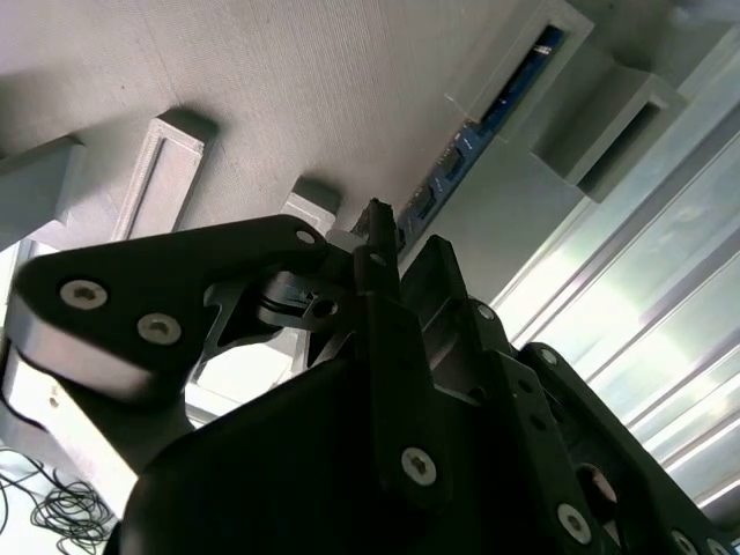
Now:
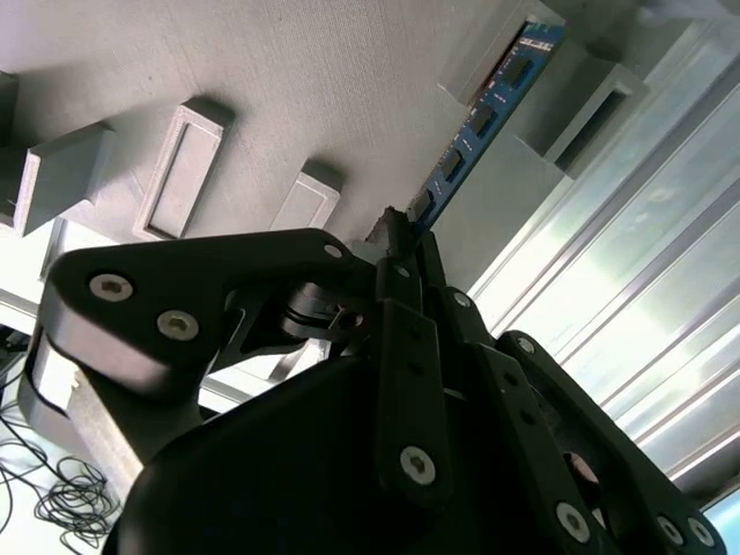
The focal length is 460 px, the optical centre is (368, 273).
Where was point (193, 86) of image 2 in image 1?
[171, 96]
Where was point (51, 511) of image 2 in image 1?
[47, 518]
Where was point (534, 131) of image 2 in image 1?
[552, 146]
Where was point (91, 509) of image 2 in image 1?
[88, 515]
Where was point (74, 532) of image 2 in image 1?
[71, 539]
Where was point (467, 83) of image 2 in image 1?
[480, 96]
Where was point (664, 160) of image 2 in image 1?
[693, 176]
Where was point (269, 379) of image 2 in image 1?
hidden
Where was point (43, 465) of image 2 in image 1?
[39, 472]
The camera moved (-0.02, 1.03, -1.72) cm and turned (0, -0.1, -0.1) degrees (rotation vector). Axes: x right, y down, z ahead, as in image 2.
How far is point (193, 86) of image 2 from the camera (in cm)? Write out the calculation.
Match in image 1: (171, 96)
Lens distortion: small
Corrected for the turn = (171, 96) rotated by (0, 0.1, 0.1) degrees = (172, 96)
Disparity in x = 172 - 193 = -21 px
Pixels from centre = 172 - 368 = -196 px
Depth = (focal length × move right - pixels from centre × move ahead) / disparity = (460 × (-0.02) - (-196) × (-1.72)) / (-21) = (-9.2 - 337.12) / (-21) = -346.32 / (-21) = 16.5 cm
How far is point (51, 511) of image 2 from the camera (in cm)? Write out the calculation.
Match in image 1: (47, 518)
Lens distortion: small
Corrected for the turn = (47, 518) rotated by (0, 0.1, 0.1) degrees = (48, 517)
Disparity in y = 517 - 511 = 6 px, too small to triangulate
Depth ≈ 151.9 cm
